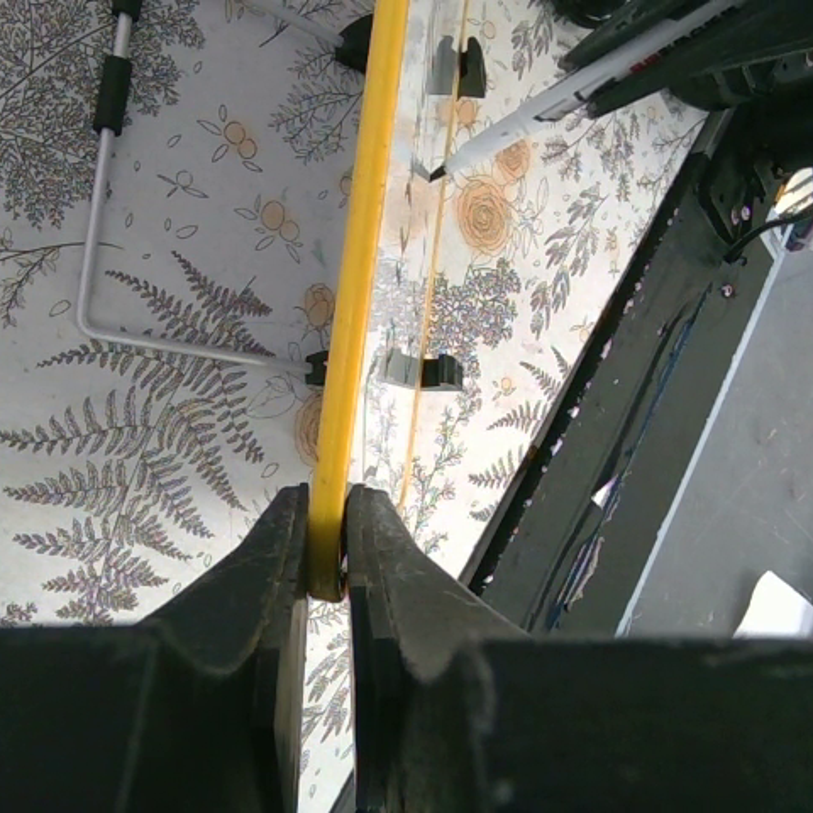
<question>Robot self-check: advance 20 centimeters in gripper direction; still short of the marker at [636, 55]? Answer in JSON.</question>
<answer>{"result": false}</answer>
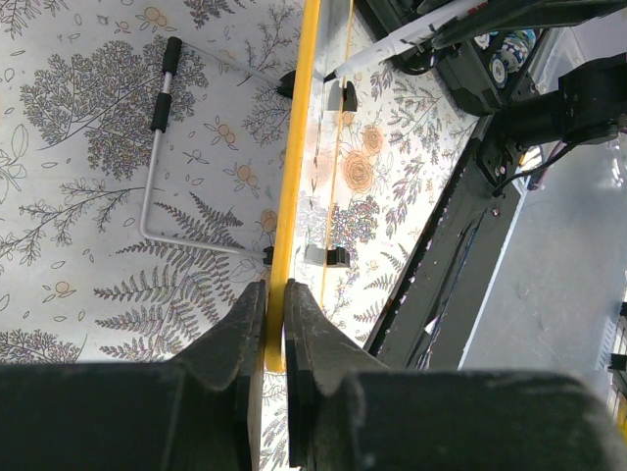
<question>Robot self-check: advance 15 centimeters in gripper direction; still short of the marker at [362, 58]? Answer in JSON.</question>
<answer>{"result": false}</answer>
